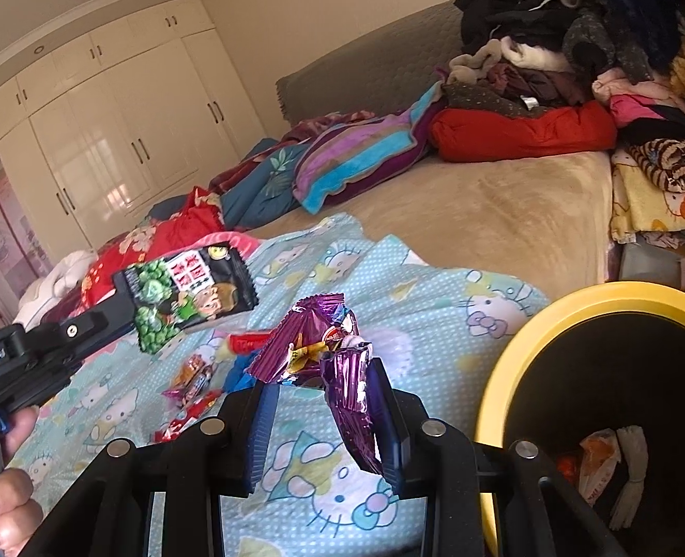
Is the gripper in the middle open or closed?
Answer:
Its jaws are partly open, with something crinkled between them.
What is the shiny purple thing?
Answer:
It is a crumpled foil wrapper.
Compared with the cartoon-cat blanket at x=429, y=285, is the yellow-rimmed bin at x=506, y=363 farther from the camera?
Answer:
no
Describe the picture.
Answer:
In a bedroom, a black gripper holds a crumpled purple wrapper over a blue Hello Kitty sheet, with a second gripper holding a black and green packet at left, a yellow-rimmed bin at right, and piles of clothes and bedding behind.
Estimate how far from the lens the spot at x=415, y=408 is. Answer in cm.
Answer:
The camera is 8.5 centimeters from the spot at x=415, y=408.
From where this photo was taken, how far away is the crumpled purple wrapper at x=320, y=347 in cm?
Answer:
Maybe 10.8 centimeters.
